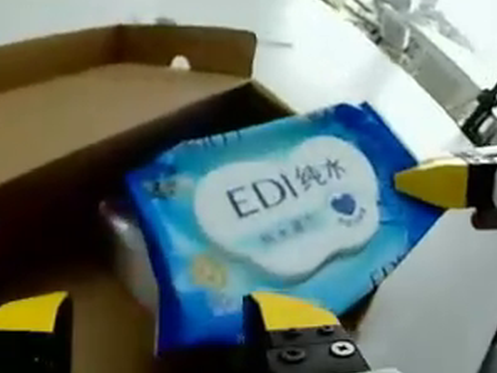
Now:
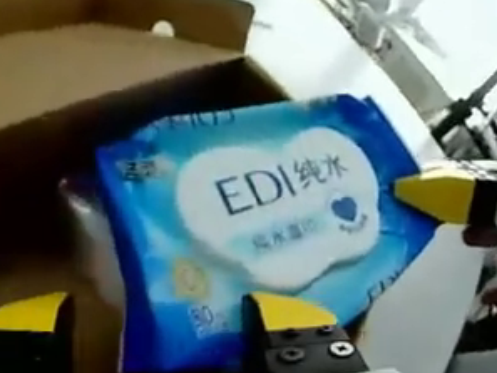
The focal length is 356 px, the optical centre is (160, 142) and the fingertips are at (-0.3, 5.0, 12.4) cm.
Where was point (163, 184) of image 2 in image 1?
[183, 198]
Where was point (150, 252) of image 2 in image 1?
[174, 252]
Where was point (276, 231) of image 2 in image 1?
[281, 228]
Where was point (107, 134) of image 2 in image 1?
[135, 161]
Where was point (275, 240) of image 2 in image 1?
[280, 235]
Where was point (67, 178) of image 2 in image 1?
[106, 200]
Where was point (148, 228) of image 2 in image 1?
[171, 234]
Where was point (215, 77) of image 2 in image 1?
[225, 103]
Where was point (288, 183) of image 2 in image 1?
[291, 187]
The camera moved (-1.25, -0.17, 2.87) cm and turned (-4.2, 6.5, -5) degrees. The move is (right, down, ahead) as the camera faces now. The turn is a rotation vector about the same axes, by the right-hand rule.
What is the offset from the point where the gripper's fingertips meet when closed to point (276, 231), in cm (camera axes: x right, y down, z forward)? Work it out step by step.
Same point in image 1: (281, 228)
Lens distortion: small
Without the rotation = (281, 228) rotated by (4.2, -6.5, 5) degrees = (230, 207)
Disparity in x = 230 - 276 = -46 px
Pixels from centre = 230 - 160 = 70 px
Depth = (focal length × move right - pixels from centre × move ahead) / disparity = (356 × (-1.25) - 70 × 2.87) / (-46) = (-445 - 200.9) / (-46) = -645.9 / (-46) = 14.0 cm
Right of the camera ≈ 4.9 cm
Down from the camera ≈ 3.7 cm
From the fingertips = (right, down, depth) - fingertips = (4.9, 3.7, 14.0) - (-0.3, 5.0, 12.4) = (5.2, -1.3, 1.6) cm
Between the fingers? no
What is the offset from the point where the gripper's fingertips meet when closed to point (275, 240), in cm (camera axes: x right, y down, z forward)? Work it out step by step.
Same point in image 1: (280, 235)
Lens distortion: small
Without the rotation = (280, 235) rotated by (4.2, -6.5, 5) degrees = (228, 213)
Disparity in x = 228 - 275 = -47 px
Pixels from centre = 228 - 160 = 68 px
Depth = (focal length × move right - pixels from centre × move ahead) / disparity = (356 × (-1.25) - 68 × 2.87) / (-47) = (-445 - 195.16) / (-47) = -640.16 / (-47) = 13.6 cm
Right of the camera ≈ 4.7 cm
Down from the camera ≈ 4.0 cm
From the fingertips = (right, down, depth) - fingertips = (4.7, 4.0, 13.6) - (-0.3, 5.0, 12.4) = (5.0, -1.0, 1.2) cm
Between the fingers? maybe
